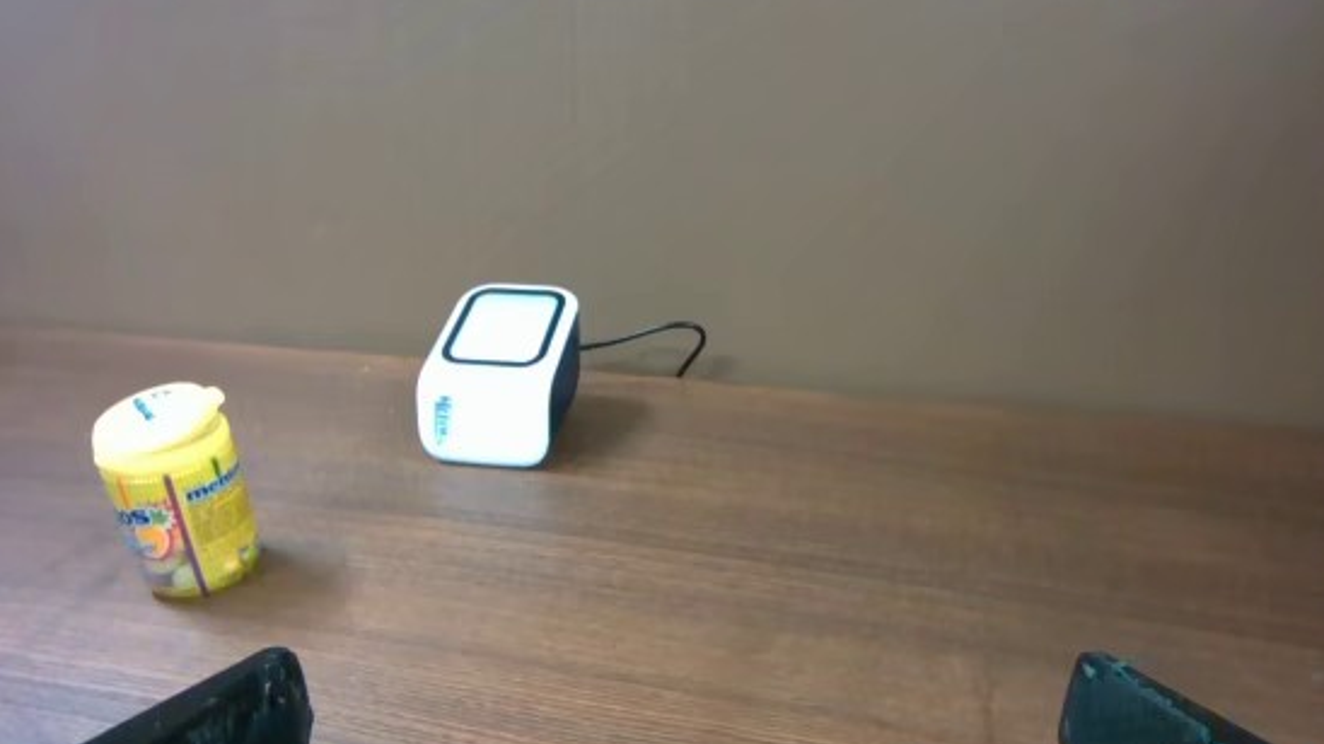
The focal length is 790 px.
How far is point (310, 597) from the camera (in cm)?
39.9
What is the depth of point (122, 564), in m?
0.424
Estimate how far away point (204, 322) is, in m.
0.741
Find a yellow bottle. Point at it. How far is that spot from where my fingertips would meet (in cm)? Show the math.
Where the fingertips would meet: at (684, 688), depth ≈ 9.5 cm
Yellow bottle: at (165, 450), depth ≈ 36.2 cm
Forward = object depth − fingertip depth = 36.2 − 9.5 = 26.7 cm
Right of the fingertips ≈ -24.2 cm
Down from the fingertips ≈ -1.2 cm
Total distance = √(forward² + right² + down²) = √(26.7² + (-24.2)² + (-1.2)²) = 36.1 cm
